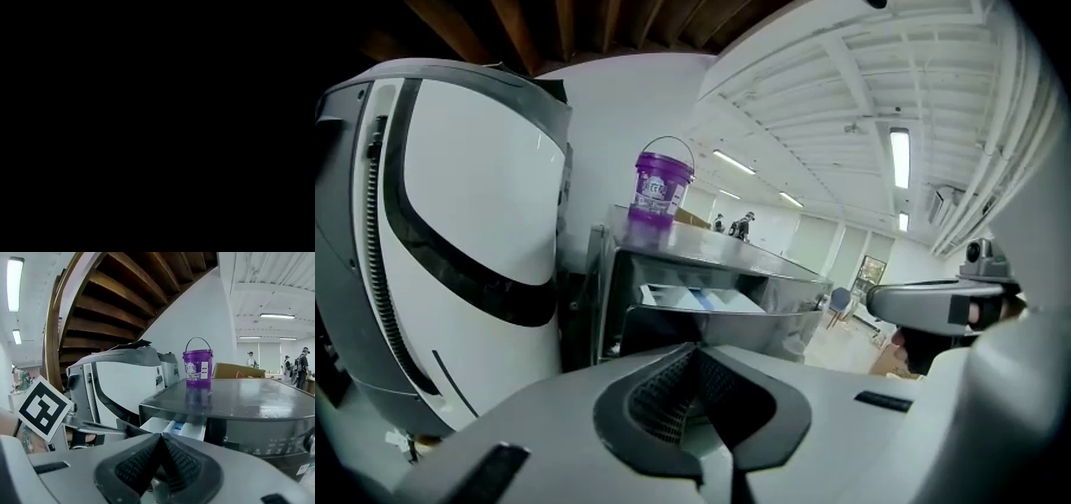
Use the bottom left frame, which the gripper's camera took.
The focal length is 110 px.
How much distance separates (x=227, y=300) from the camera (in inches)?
47.74

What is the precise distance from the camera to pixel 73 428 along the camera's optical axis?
12.5 centimetres

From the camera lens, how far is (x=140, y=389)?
22.27 inches

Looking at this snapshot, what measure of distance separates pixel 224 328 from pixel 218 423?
5.409 ft

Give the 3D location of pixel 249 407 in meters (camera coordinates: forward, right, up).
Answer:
(0.202, 0.227, -0.073)

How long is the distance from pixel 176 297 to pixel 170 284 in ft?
0.919

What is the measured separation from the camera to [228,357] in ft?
4.566

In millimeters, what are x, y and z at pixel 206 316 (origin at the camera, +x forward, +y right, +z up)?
(1379, 734, 950)

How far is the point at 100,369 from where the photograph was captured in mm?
547

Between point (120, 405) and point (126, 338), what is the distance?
1.504 metres

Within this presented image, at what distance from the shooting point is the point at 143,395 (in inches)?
22.56

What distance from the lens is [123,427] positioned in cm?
21.0

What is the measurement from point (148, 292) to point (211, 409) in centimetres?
156.4

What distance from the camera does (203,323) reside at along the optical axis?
1.423 metres

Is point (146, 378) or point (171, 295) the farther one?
point (171, 295)

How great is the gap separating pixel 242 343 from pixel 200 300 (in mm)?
5227

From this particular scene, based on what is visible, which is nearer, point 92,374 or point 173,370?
point 92,374

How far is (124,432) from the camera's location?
19.8 centimetres

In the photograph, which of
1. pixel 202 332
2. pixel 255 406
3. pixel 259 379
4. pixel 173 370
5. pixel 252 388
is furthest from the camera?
pixel 202 332

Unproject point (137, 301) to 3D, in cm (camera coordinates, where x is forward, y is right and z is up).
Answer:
(124.0, -27.8, 102.5)

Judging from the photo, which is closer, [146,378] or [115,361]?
[115,361]

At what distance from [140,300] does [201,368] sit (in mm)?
1394

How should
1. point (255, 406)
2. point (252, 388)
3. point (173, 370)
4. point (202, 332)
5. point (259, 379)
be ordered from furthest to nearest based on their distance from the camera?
point (202, 332) > point (173, 370) > point (259, 379) > point (252, 388) > point (255, 406)
